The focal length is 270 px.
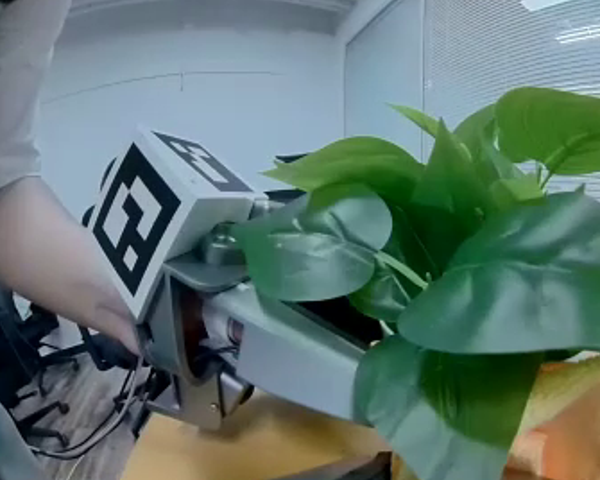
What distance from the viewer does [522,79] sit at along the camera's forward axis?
823 mm

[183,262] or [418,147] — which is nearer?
[183,262]

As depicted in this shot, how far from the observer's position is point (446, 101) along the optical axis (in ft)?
4.10

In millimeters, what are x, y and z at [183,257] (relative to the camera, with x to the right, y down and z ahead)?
(-56, 6, 138)

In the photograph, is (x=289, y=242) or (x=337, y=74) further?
(x=337, y=74)

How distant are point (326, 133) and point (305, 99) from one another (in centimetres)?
38.0

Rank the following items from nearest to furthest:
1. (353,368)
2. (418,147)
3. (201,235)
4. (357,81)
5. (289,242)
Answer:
(353,368)
(289,242)
(201,235)
(418,147)
(357,81)

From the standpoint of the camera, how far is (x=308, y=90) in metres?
2.56

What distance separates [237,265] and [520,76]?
1300mm

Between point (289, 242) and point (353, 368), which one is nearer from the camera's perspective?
point (353, 368)

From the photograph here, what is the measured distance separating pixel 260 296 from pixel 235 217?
5.6cm

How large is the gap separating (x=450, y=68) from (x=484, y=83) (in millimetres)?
270

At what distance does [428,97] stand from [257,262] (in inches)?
64.90

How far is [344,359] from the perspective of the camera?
0.09 m

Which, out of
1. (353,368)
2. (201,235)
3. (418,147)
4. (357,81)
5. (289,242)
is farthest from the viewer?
(357,81)

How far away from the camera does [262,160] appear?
2.59m

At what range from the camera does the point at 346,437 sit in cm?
16.1

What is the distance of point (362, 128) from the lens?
2.16 m

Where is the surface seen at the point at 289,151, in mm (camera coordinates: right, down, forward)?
(-115, -782, 2571)

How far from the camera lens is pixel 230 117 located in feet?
8.55

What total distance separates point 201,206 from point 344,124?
2.63 metres

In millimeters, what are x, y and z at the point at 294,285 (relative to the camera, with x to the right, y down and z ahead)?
(-2, 18, 110)

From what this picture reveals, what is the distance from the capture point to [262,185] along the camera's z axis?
259.4cm
